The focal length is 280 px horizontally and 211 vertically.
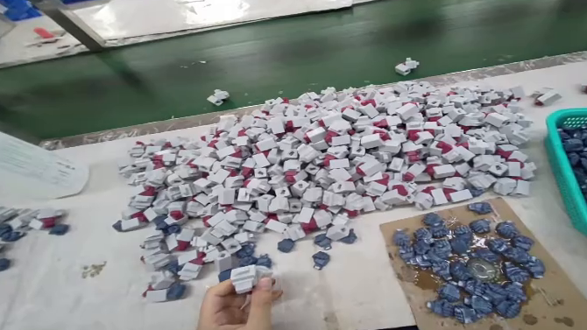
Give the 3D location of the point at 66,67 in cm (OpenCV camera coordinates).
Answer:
(-58.3, -34.1, 80.3)

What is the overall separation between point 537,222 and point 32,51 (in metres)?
1.295

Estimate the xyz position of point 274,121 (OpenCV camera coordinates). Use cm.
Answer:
(-2.4, -8.0, 38.9)

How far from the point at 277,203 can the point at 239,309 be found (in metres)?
0.140

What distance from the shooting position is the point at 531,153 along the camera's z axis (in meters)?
0.339

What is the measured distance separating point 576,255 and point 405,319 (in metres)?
0.203

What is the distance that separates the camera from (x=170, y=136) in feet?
1.643

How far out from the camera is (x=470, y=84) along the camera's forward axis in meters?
0.399

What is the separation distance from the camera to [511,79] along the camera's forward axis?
0.387 m

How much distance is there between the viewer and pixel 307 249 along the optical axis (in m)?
0.339

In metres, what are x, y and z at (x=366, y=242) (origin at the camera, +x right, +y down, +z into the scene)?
(0.088, 0.122, 0.327)

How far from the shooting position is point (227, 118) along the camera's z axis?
1.559 ft

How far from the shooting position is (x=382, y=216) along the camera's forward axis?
1.106ft

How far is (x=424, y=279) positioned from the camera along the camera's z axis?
285mm

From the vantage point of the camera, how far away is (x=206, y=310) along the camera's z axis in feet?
0.864
